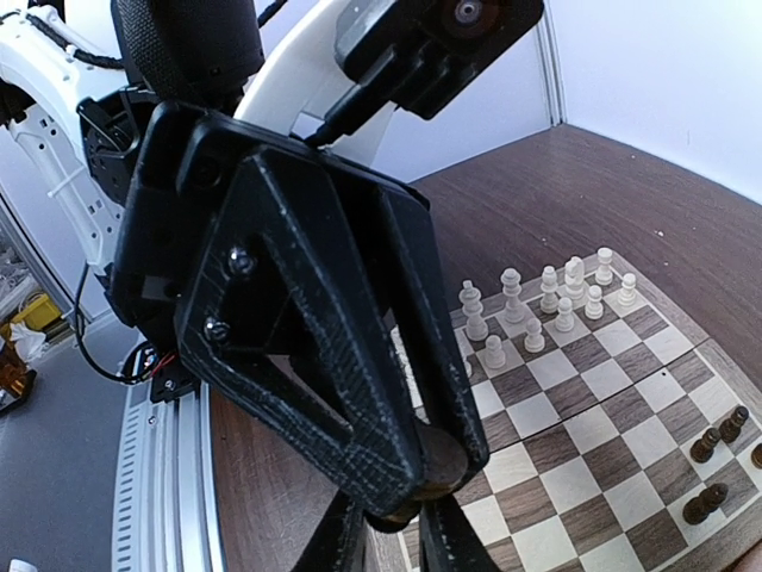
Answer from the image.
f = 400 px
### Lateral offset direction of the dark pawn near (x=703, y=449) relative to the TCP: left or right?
Pretty sure it's right.

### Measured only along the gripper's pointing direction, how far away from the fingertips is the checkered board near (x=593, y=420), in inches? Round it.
5 in in the pointing direction.

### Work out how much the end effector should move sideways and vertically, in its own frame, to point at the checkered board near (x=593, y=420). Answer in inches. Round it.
The gripper should go 5 in to the right and 4 in down.

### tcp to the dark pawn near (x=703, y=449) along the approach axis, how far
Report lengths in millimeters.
Roughly 61 mm ahead of the tips.

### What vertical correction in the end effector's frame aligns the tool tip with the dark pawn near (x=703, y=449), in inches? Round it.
The gripper's vertical error to the dark pawn near (x=703, y=449), expressed in its own frame, is 3 in down.

